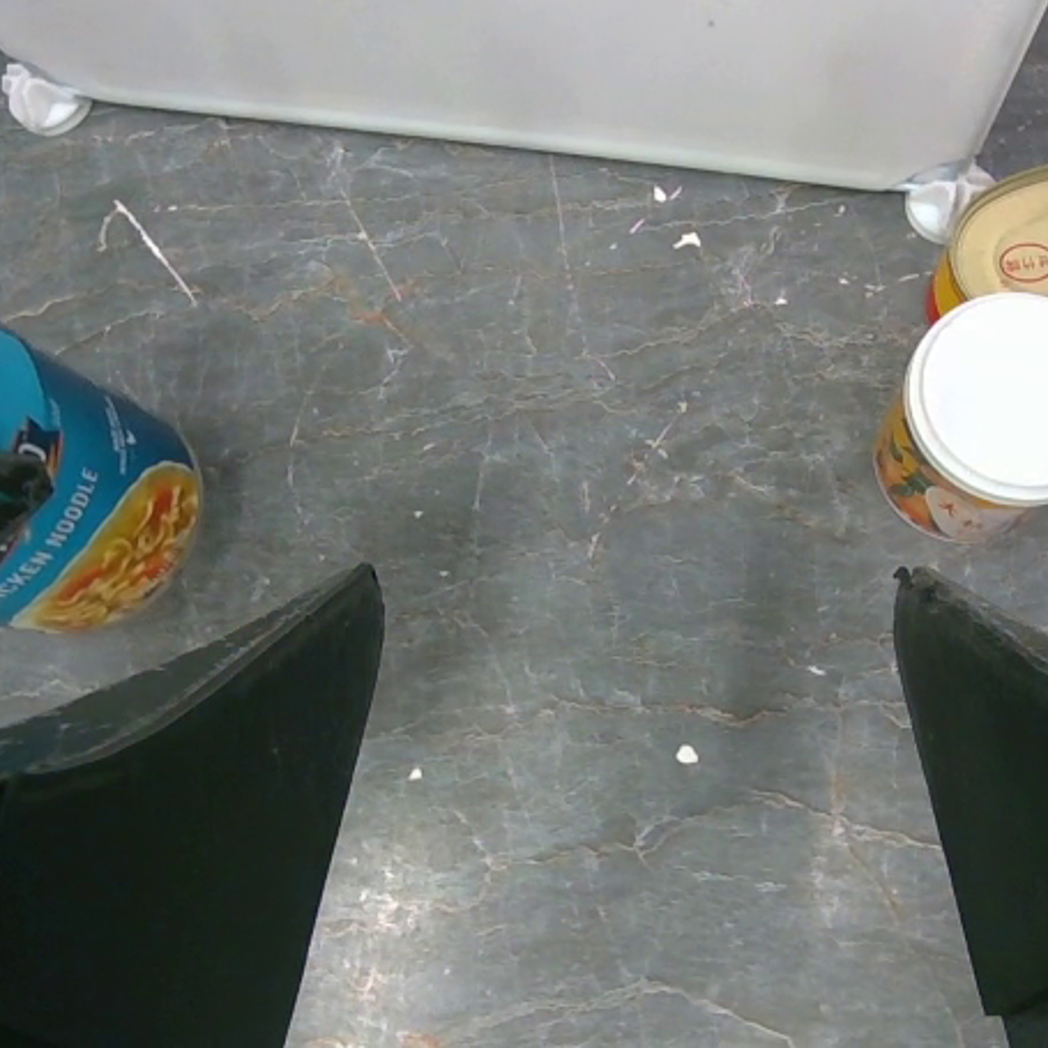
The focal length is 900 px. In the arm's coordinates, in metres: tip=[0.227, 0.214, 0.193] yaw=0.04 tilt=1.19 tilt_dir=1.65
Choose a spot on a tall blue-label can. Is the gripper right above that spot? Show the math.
Tall blue-label can: pixel (95, 553)
Spot straight below the gripper: (686, 691)
Offset right in the picture: about -0.169 m
Offset up in the picture: about 0.033 m
Picture right, in the arm's axes = (cos(yaw), sin(yaw)) = (cos(0.04), sin(0.04)) = (0.999, 0.040)
Picture up, in the arm's axes = (-sin(yaw), cos(yaw)) = (-0.040, 0.999)
Move = offset right * picture right + offset up * picture up = -0.169 * (0.999, 0.040) + 0.033 * (-0.040, 0.999) = (-0.170, 0.026) m
New position = tip + move = (0.227, 0.214) + (-0.170, 0.026) = (0.057, 0.240) m
Distance to move = sqrt((-0.170)^2 + 0.026^2) = 0.172 m
Lined up (within 0.02 m)? 0.172 >= 0.02, so no
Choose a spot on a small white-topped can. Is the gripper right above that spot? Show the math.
Small white-topped can: pixel (1009, 415)
Spot straight below the gripper: (686, 691)
Offset right in the picture: about 0.101 m
Offset up in the picture: about 0.072 m
Picture right, in the arm's axes = (cos(yaw), sin(yaw)) = (cos(0.04), sin(0.04)) = (0.999, 0.040)
Picture up, in the arm's axes = (-sin(yaw), cos(yaw)) = (-0.040, 0.999)
Move = offset right * picture right + offset up * picture up = 0.101 * (0.999, 0.040) + 0.072 * (-0.040, 0.999) = (0.098, 0.076) m
New position = tip + move = (0.227, 0.214) + (0.098, 0.076) = (0.325, 0.290) m
Distance to move = sqrt(0.098^2 + 0.076^2) = 0.124 m
Lined up (within 0.02 m)? 0.124 >= 0.02, so no
